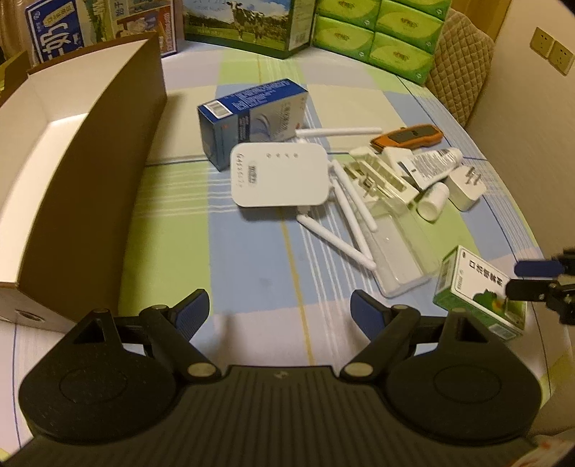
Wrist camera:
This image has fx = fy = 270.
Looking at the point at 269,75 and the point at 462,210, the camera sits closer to the point at 462,210.
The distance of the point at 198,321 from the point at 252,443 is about 0.090 meters.
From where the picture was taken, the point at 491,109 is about 0.666 meters away.
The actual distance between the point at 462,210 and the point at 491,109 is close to 0.763 meters.
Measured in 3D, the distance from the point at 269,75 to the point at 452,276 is 0.408 meters.
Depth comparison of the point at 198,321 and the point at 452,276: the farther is the point at 452,276.
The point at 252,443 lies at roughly 0.038 meters from the camera.
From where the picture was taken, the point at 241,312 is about 0.202 meters away.
